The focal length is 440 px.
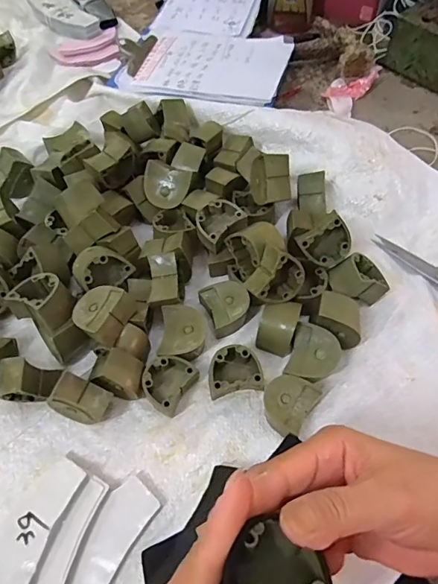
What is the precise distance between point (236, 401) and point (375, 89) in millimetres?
468

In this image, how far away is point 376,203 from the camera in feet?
1.559

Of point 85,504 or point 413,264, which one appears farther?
point 413,264

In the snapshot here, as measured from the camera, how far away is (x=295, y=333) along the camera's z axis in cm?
39.1

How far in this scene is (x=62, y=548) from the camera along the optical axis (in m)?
0.327

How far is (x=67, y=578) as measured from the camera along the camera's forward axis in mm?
319

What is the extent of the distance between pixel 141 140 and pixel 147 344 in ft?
0.829

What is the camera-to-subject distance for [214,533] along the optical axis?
0.206 meters

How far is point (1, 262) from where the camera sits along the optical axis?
0.439 metres

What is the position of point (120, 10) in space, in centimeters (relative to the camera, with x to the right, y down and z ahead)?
(-16.0, -45.7, 71.8)

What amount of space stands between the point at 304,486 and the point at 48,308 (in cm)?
25.0

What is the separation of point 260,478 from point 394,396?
20.2cm

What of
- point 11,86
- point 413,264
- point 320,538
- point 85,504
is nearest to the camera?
point 320,538

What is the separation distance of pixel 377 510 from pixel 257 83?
50.5cm

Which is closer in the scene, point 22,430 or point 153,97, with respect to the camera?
point 22,430

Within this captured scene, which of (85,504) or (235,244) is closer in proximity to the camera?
(85,504)

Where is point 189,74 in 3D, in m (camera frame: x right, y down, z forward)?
(-0.038, -0.281, 0.574)

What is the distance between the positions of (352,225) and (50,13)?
1.861 feet

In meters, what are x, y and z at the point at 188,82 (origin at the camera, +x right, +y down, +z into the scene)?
(-0.039, -0.267, 0.564)

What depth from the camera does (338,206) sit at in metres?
0.488

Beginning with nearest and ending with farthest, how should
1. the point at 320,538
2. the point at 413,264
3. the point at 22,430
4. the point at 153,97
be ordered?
the point at 320,538, the point at 22,430, the point at 413,264, the point at 153,97

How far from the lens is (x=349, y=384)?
39.0 cm

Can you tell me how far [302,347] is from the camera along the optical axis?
386mm
